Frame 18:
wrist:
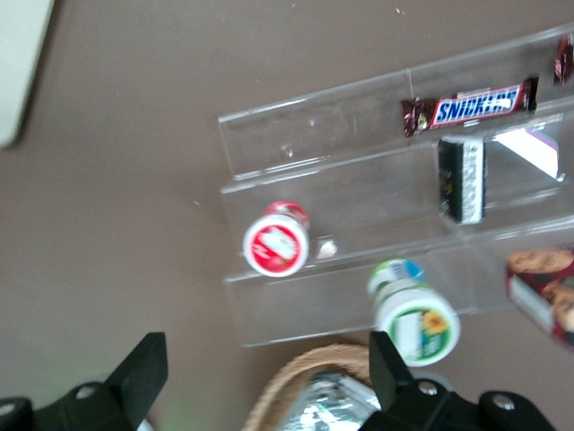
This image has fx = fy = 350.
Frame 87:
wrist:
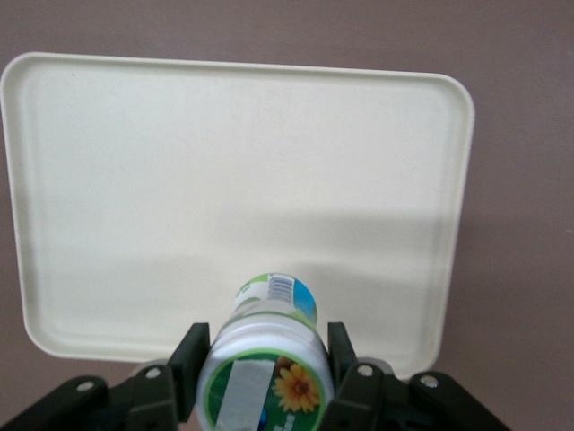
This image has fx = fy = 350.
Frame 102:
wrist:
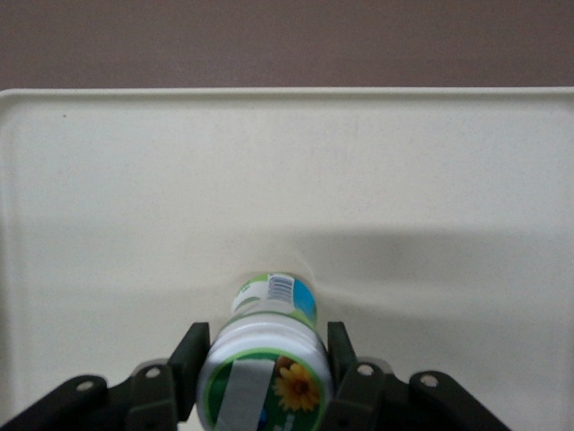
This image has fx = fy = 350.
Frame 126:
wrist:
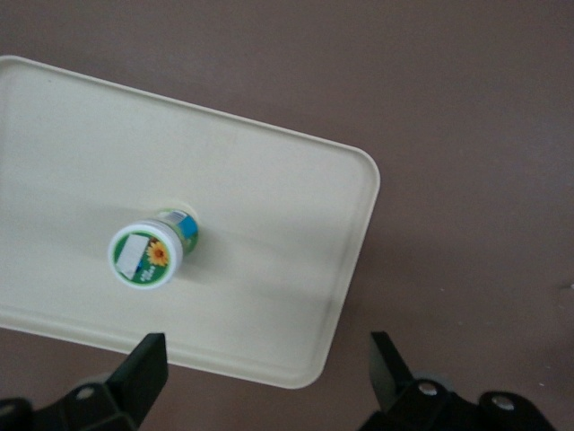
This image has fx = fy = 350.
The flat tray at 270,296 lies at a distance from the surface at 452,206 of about 214 mm.
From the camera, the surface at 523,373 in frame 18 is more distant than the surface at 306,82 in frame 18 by 73 mm.
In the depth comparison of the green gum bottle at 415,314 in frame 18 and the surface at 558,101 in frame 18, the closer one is the green gum bottle at 415,314 in frame 18.
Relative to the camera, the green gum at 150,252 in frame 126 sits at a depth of 268 mm.
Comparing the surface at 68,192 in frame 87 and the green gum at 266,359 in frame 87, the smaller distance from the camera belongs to the green gum at 266,359 in frame 87.
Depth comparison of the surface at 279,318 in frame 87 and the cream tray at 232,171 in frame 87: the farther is the cream tray at 232,171 in frame 87.
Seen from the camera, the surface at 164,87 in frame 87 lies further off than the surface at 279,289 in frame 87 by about 104 mm.
